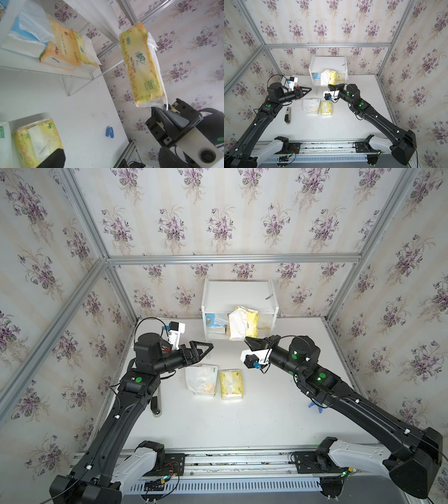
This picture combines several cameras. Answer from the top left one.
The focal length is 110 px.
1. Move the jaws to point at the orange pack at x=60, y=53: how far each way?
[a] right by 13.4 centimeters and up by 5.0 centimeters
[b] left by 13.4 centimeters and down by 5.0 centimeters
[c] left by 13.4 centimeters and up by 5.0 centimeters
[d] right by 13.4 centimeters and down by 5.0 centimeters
[c] left by 13.4 centimeters and up by 5.0 centimeters
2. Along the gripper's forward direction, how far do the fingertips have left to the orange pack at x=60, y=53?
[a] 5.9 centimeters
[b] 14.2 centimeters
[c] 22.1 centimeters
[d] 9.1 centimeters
[c] 22.1 centimeters
